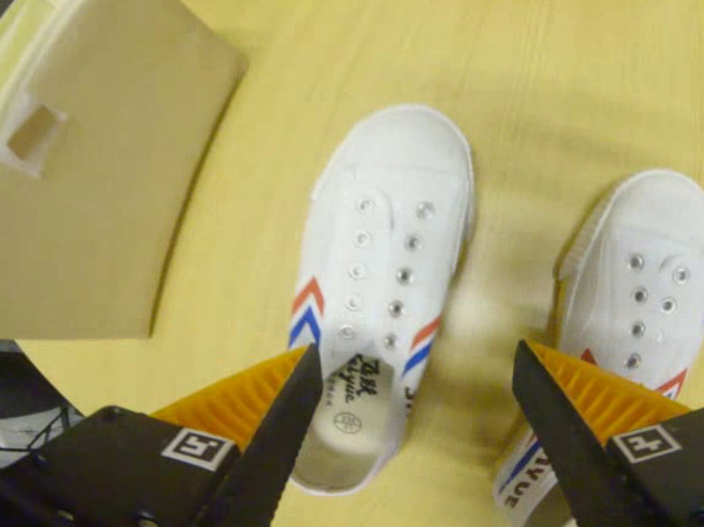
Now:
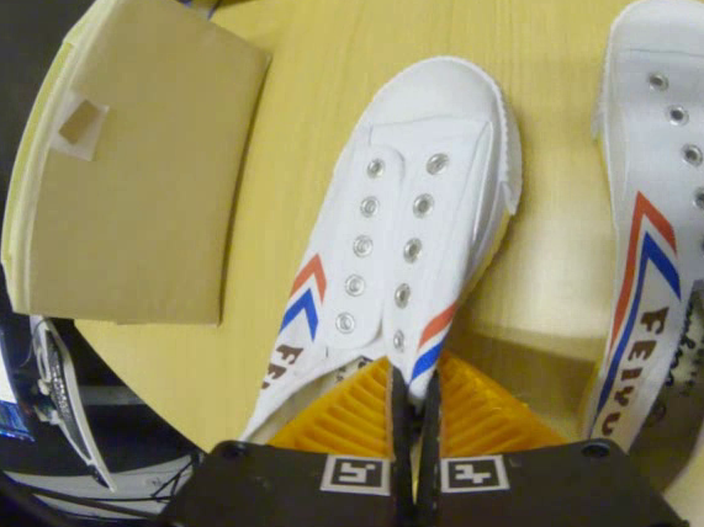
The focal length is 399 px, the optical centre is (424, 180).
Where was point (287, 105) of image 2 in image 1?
[256, 132]
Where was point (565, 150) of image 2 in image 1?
[526, 265]
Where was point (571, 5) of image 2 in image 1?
[575, 117]
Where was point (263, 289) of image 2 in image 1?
[203, 321]
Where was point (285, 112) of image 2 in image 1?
[252, 140]
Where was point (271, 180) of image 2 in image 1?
[225, 212]
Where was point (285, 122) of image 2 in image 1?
[250, 151]
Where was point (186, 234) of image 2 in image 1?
[130, 254]
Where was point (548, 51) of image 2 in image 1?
[539, 162]
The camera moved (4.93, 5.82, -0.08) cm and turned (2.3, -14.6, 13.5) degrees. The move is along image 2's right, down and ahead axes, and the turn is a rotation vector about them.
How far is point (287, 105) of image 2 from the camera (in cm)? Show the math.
Match in image 1: (256, 132)
Lens distortion: too large to triangulate
Estimated depth: about 28.4 cm
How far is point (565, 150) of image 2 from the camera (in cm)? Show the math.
Match in image 1: (526, 265)
Lens distortion: too large to triangulate
Estimated depth: about 18.7 cm
